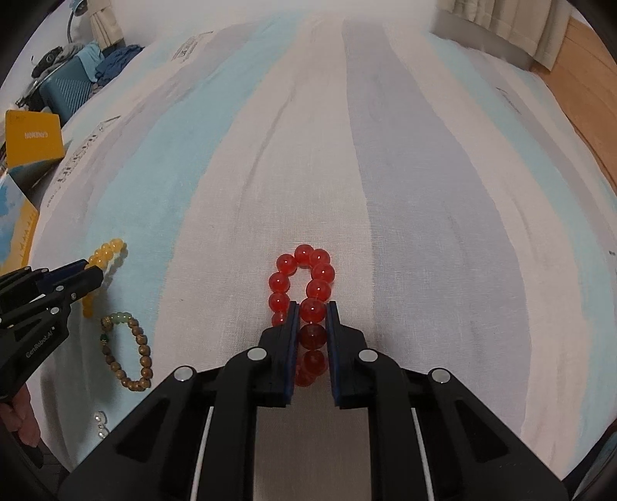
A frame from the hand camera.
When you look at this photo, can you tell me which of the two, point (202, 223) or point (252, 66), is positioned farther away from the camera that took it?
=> Point (252, 66)
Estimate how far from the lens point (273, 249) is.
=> 16.6 cm
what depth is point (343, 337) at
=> 8.8 cm
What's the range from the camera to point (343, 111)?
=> 26.6 cm
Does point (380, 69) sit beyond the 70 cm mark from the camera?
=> No
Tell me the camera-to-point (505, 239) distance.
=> 17.7 cm
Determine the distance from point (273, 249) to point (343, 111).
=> 21.5 cm
